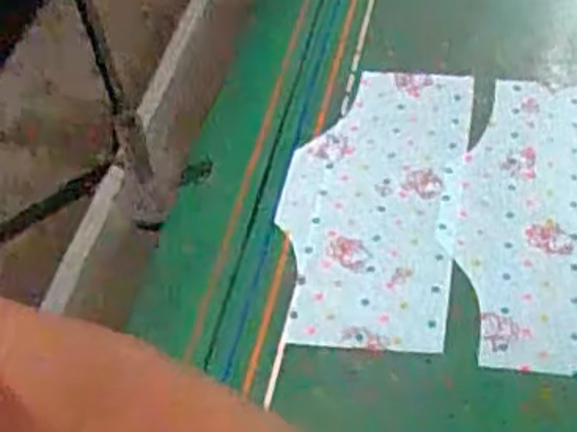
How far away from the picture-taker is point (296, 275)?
65.9 centimetres

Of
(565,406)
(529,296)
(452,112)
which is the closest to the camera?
(565,406)

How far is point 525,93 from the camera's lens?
0.763 metres

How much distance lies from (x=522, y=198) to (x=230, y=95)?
311 mm

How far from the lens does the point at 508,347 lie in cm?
59.4

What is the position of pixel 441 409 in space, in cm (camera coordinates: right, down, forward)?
(9.6, 12.2, 57.3)

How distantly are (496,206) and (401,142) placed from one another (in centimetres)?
10.4

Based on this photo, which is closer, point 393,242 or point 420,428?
point 420,428

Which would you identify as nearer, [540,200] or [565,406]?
[565,406]

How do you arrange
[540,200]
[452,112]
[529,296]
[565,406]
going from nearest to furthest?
[565,406]
[529,296]
[540,200]
[452,112]

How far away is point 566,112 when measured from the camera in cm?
74.2

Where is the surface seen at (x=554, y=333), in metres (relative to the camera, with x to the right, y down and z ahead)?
(0.176, 0.078, 0.597)

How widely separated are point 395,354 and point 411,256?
8.4cm

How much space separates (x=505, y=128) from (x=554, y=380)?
240mm

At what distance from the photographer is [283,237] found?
0.688 meters

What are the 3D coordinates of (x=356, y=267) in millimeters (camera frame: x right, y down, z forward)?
(49, 38, 662)

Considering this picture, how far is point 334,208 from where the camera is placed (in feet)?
2.298

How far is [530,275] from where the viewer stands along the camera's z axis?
63.4 cm

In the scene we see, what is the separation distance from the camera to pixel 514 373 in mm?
583

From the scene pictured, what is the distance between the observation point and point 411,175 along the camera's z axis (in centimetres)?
72.0

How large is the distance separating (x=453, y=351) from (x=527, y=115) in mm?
244

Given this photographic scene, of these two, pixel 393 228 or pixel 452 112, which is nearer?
pixel 393 228

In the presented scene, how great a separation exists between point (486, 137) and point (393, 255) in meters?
0.142
